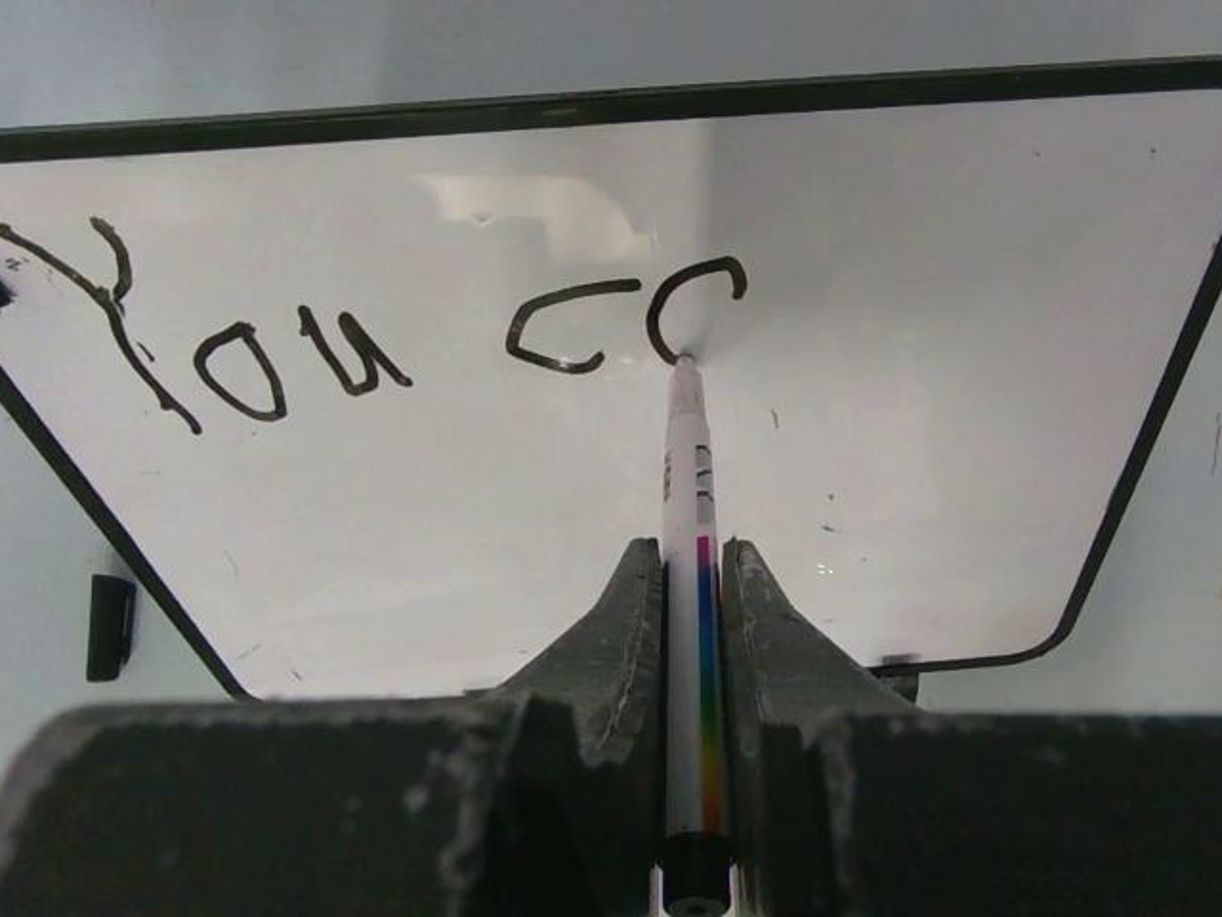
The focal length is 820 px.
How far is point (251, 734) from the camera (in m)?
0.034
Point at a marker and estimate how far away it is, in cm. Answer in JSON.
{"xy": [692, 507], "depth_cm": 14.8}
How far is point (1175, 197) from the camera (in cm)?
17.4
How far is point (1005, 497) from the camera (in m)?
0.235
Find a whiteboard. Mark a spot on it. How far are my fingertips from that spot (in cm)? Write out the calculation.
Where the fingertips would meet: at (698, 557), depth ≈ 14.9 cm
Whiteboard: at (978, 224), depth ≈ 17.6 cm
Forward = object depth − fingertip depth = 17.6 − 14.9 = 2.7 cm
Right of the fingertips ≈ 6.0 cm
Down from the fingertips ≈ -6.8 cm
Total distance = √(forward² + right² + down²) = √(2.7² + 6.0² + (-6.8)²) = 9.5 cm
